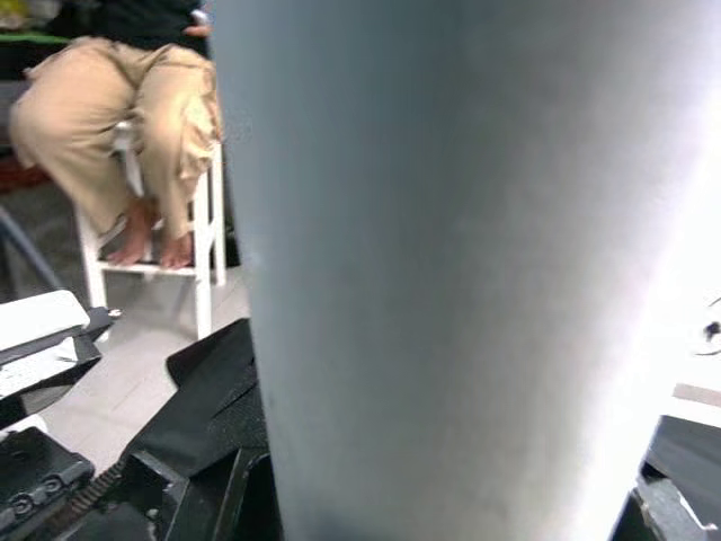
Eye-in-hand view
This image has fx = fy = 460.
The spot at column 157, row 114 lies at roughly 40.6 inches from the camera.
The extra depth of the spot at column 148, row 131 over the spot at column 700, row 53 is 38.8 inches.
Of the spot at column 643, row 495 and the spot at column 184, row 70, the shallower in depth is the spot at column 643, row 495.
Between the spot at column 150, row 130 and the spot at column 530, row 266, the nearer to the camera turns out to be the spot at column 530, row 266.
